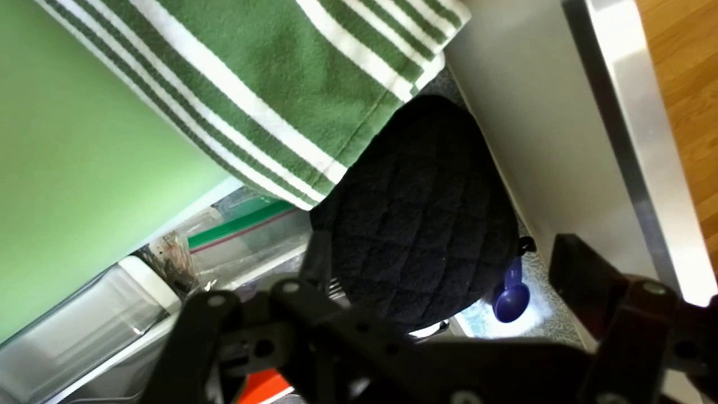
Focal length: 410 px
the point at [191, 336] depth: 0.094 m
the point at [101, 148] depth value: 0.281 m
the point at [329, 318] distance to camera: 0.094 m
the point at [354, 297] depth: 0.320 m
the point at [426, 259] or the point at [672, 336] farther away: the point at [426, 259]
